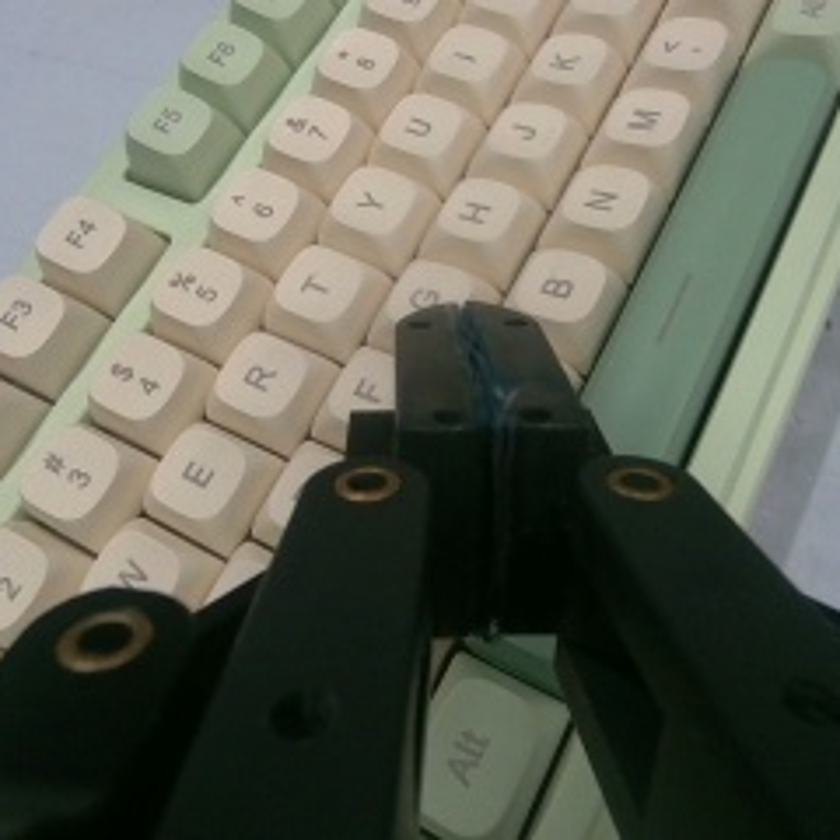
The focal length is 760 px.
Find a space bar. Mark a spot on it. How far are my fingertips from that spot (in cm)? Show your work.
Where the fingertips would meet: pixel (454, 388), depth ≈ 10.8 cm
Space bar: pixel (670, 344), depth ≈ 11.5 cm
Forward = object depth − fingertip depth = 11.5 − 10.8 = 0.7 cm
Right of the fingertips ≈ 3.3 cm
Down from the fingertips ≈ -0.7 cm
Distance = √(forward² + right² + down²) = √(0.7² + 3.3² + (-0.7)²) = 3.4 cm
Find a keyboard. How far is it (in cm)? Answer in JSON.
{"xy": [586, 162], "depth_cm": 13.5}
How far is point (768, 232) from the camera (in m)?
0.123
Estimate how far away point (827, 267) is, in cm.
12.4
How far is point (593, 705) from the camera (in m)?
0.077
